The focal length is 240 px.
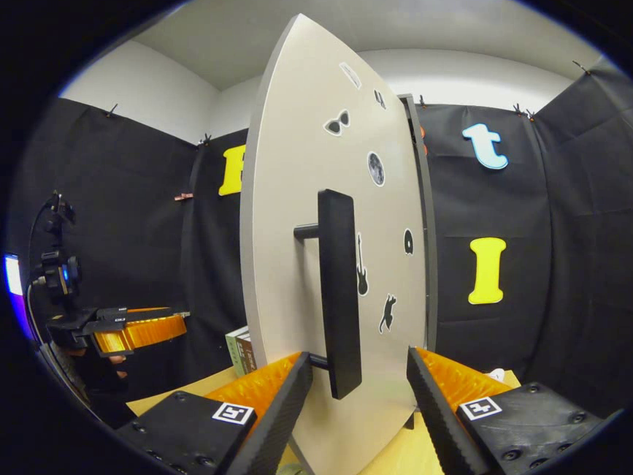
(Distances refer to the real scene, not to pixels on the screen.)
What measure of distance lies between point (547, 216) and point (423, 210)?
74.8 cm

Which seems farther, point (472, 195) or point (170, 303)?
point (170, 303)

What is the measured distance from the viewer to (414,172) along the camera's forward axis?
0.369m

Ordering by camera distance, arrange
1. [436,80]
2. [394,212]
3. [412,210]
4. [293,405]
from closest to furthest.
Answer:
[293,405], [394,212], [412,210], [436,80]

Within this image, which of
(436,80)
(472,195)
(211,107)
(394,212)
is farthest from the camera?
(211,107)

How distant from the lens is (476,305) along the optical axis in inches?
26.81

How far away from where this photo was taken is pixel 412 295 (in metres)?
0.300

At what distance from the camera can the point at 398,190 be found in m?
0.295

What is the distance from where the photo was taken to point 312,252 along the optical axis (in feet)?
0.521

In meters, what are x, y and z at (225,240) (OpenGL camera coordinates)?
(-0.390, -0.009, -0.949)

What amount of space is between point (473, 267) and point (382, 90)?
2.378ft

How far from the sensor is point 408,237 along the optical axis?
30.6cm

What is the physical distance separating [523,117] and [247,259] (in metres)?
1.277

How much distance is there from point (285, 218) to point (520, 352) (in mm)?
1112

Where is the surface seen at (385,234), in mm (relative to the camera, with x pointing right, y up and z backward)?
(77, 4, -250)

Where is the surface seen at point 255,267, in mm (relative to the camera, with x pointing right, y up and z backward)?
(-33, -18, -124)

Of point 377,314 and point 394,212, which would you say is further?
point 394,212

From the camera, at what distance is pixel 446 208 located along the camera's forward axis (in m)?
0.741

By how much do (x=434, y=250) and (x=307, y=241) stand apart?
11.31 inches

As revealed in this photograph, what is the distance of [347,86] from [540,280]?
986mm

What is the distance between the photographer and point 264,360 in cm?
11.8

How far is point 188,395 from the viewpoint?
0.230 feet

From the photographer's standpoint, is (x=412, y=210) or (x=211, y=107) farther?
(x=211, y=107)
